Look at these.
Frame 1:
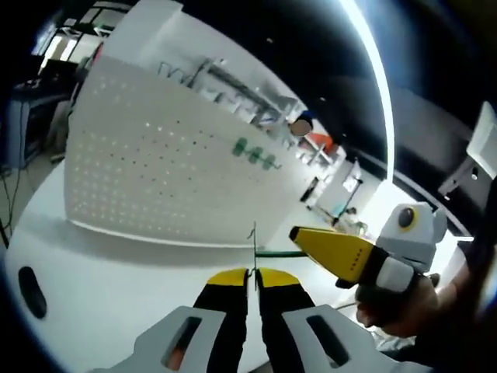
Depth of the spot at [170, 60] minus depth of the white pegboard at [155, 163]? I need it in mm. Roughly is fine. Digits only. 1438
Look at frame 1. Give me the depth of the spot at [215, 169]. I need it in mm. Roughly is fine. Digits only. 365
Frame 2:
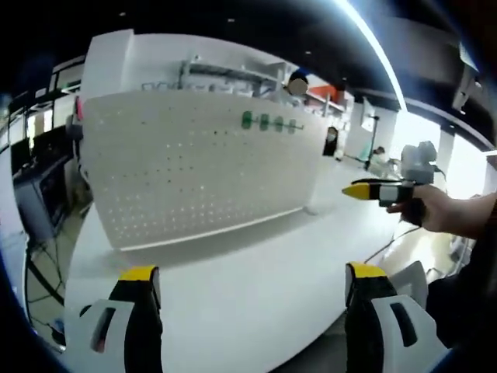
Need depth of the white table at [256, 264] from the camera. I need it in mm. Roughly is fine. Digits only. 378
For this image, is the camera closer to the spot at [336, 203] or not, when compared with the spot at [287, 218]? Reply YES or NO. NO.
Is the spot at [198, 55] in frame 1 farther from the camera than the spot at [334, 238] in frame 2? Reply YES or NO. YES.
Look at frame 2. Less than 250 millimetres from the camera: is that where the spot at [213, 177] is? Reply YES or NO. NO.
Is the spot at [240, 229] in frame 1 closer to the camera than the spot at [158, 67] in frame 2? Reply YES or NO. YES.
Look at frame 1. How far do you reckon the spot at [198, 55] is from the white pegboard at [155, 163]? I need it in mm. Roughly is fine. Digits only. 2706
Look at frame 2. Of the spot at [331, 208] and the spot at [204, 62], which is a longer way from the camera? spot at [204, 62]
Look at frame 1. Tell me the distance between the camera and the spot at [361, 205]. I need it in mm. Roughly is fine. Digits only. 4356
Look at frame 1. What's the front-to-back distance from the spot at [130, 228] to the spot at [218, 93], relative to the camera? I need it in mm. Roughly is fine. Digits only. 1574
